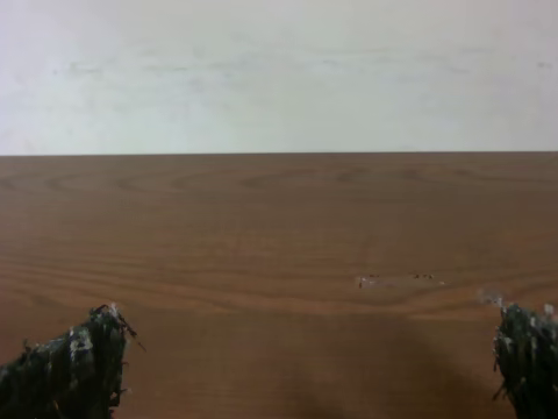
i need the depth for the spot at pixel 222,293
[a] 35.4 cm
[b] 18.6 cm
[a]

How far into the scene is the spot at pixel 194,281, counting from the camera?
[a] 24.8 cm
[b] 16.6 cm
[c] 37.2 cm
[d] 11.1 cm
[c]

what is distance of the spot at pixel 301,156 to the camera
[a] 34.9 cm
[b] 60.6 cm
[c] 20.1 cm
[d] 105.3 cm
[b]

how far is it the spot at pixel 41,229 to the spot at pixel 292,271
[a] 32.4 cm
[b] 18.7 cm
[a]

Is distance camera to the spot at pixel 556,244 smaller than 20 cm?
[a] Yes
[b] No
[b]

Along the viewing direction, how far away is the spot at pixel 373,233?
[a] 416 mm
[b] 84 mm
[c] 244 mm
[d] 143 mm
[a]

